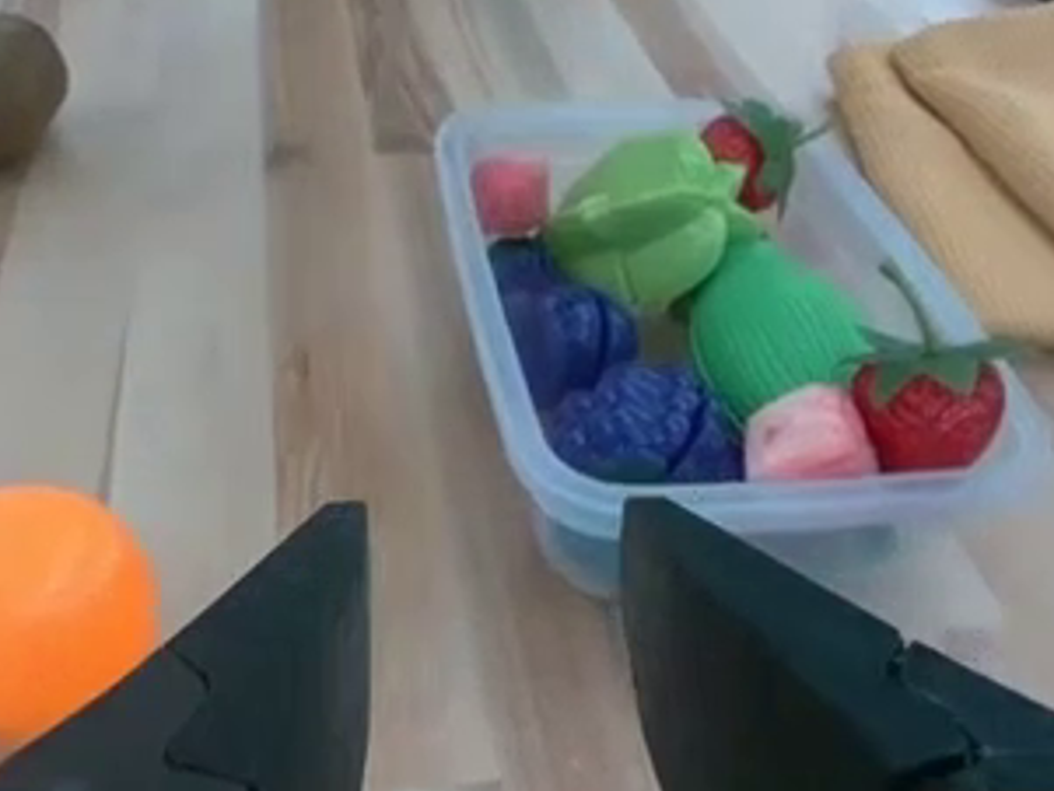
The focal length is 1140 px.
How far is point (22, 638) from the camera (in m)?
0.215
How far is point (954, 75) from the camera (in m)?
0.441
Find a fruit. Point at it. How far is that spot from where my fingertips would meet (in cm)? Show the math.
Where the fingertips would meet: pixel (501, 541), depth ≈ 10.9 cm
Fruit: pixel (926, 386), depth ≈ 24.9 cm
Forward = object depth - fingertip depth = 24.9 - 10.9 = 14.0 cm
Right of the fingertips ≈ 10.7 cm
Down from the fingertips ≈ -1.0 cm
Total distance = √(forward² + right² + down²) = √(14.0² + 10.7² + (-1.0)²) = 17.6 cm
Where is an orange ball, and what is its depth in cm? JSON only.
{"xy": [29, 586], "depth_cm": 21.9}
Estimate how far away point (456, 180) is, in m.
0.324
